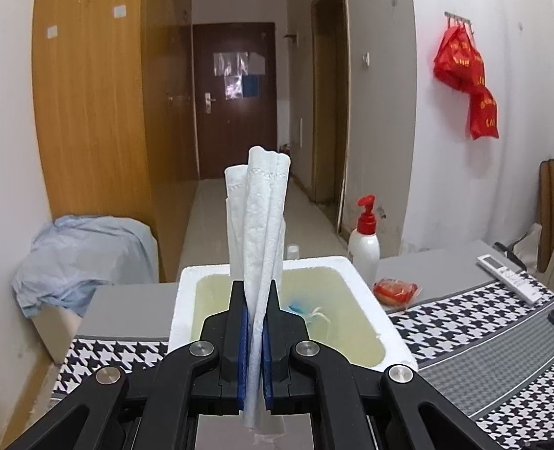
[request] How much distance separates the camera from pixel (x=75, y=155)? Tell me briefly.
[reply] About 1.17 m from the camera.
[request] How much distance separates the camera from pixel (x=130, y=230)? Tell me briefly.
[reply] About 1.25 m from the camera.
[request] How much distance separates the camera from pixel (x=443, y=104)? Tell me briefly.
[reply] About 1.28 m from the camera.
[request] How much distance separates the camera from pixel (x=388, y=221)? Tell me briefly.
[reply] About 1.68 m from the camera.
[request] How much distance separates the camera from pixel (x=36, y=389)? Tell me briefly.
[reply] About 0.87 m from the camera.
